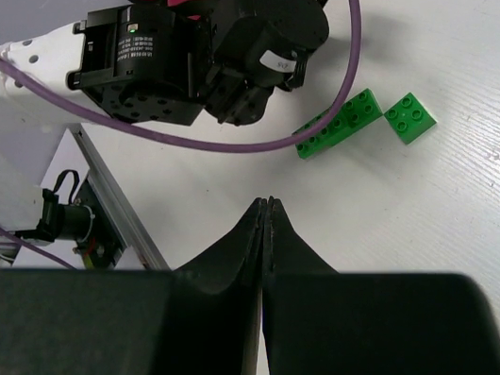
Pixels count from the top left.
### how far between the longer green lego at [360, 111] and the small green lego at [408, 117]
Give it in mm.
55mm

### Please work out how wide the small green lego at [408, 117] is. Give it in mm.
30mm

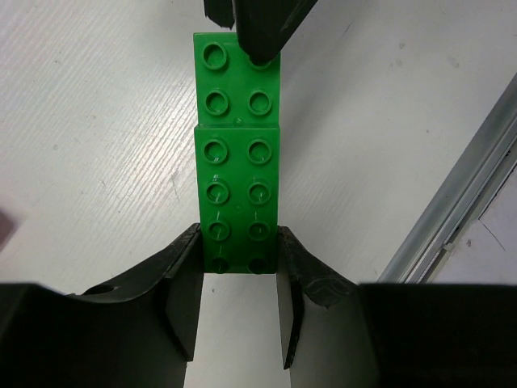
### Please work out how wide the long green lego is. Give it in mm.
31mm

